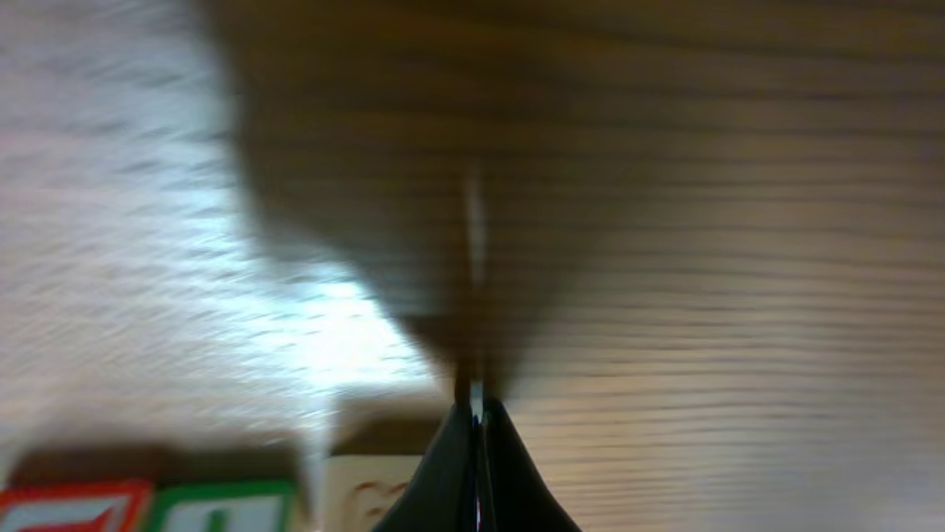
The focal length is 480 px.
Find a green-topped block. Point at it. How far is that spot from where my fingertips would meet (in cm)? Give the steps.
Where the fingertips would meet: pixel (467, 440), depth ≈ 9.5 cm
Green-topped block: pixel (244, 507), depth ≈ 10.2 cm
Ahead = object depth - fingertip depth = 10.2 - 9.5 = 0.7 cm
Right of the fingertips ≈ -4.8 cm
Down from the fingertips ≈ 1.7 cm
Straight-line distance = √(ahead² + right² + down²) = √(0.7² + (-4.8)² + 1.7²) = 5.1 cm
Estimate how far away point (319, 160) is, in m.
0.062
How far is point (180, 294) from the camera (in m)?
0.073
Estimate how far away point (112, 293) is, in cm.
7.1
